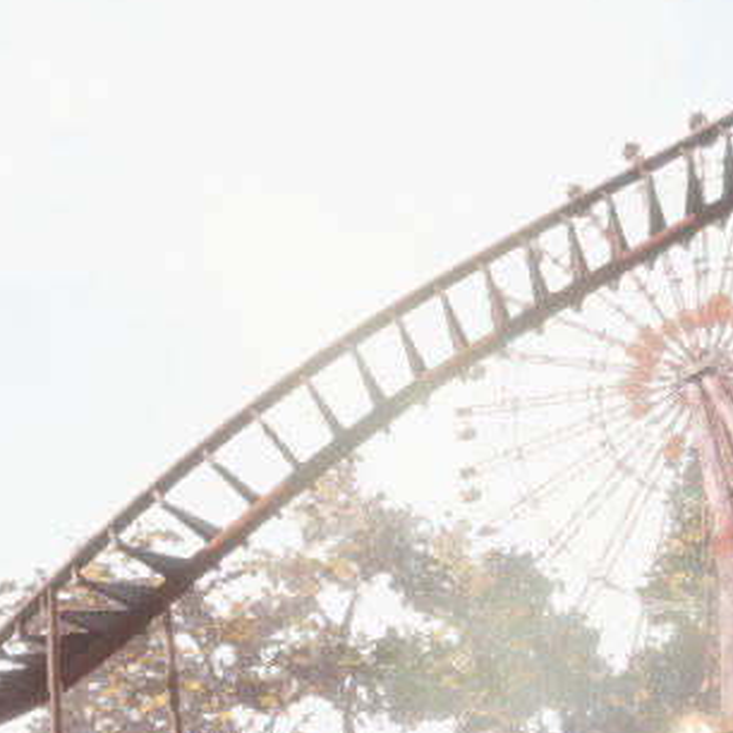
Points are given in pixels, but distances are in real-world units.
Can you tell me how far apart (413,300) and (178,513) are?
17.0 feet

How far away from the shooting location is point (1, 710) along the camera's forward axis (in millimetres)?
15563

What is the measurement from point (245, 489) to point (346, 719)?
2151 inches

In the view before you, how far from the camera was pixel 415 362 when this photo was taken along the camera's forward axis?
43.7 feet

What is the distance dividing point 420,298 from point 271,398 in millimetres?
3069

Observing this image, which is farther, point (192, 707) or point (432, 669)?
point (192, 707)

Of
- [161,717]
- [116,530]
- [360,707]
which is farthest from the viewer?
[161,717]

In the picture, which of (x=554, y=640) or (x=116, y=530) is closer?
(x=116, y=530)

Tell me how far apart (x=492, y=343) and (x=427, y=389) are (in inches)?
57.1

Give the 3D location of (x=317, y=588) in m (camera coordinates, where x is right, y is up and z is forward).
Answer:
(-3.79, -18.94, 64.07)

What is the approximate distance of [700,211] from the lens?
14.2 metres

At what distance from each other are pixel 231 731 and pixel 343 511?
2206 cm

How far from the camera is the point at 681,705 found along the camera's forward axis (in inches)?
2438

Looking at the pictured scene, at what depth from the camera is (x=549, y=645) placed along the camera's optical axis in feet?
244

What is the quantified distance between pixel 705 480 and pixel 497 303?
40.4 m

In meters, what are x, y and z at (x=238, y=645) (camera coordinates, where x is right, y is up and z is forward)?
(-8.37, -19.14, 51.88)

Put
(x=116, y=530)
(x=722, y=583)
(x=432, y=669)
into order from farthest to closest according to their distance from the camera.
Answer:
(x=432, y=669) → (x=722, y=583) → (x=116, y=530)

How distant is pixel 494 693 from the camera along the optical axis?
60.7 metres

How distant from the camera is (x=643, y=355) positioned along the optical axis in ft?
183

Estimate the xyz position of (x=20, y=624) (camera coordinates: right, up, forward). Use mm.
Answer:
(-5748, -4455, 13550)

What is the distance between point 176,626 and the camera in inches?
2030

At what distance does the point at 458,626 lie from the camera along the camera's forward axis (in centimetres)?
7515

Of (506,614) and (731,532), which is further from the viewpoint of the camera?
(506,614)
